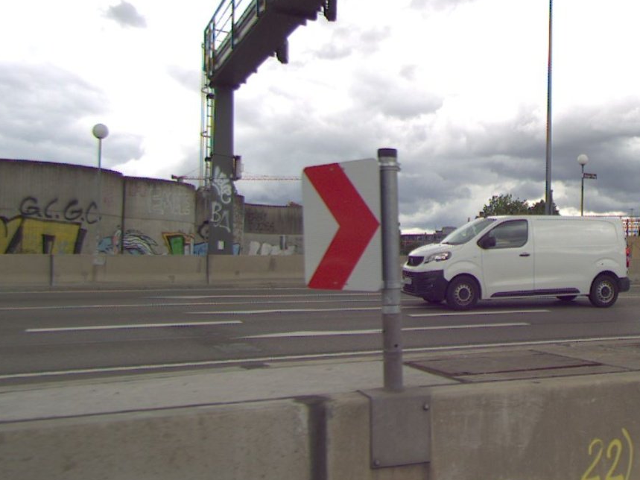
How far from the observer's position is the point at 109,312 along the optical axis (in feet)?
43.4

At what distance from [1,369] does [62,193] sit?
61.0 feet

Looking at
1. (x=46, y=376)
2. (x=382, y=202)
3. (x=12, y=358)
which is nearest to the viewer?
(x=382, y=202)

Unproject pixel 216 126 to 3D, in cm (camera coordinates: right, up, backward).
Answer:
(-269, 297, -2106)

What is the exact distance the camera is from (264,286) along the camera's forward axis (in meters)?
18.6

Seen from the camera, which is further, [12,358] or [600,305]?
[600,305]

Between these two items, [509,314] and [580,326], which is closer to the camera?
[580,326]

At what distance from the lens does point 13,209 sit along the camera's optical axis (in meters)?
25.5

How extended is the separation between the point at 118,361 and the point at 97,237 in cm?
1912

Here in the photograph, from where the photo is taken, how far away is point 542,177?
75.3ft

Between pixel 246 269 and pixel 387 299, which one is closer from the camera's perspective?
pixel 387 299

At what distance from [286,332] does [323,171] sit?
7749mm

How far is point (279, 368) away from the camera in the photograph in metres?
8.18

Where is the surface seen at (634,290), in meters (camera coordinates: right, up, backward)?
(6.80, -1.05, -14.99)

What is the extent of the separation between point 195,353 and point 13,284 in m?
10.7

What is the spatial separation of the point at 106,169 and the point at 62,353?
19.3m

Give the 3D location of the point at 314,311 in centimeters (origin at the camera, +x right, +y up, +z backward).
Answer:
(-4, -121, -1331)

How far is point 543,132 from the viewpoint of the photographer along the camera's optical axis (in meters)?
22.9

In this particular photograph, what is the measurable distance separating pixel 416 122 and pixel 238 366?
584 centimetres

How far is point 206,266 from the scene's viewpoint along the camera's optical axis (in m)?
20.1

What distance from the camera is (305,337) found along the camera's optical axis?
403 inches

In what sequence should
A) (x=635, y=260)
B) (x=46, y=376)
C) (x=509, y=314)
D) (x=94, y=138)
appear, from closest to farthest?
(x=46, y=376)
(x=509, y=314)
(x=635, y=260)
(x=94, y=138)

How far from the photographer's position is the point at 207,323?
11.6m
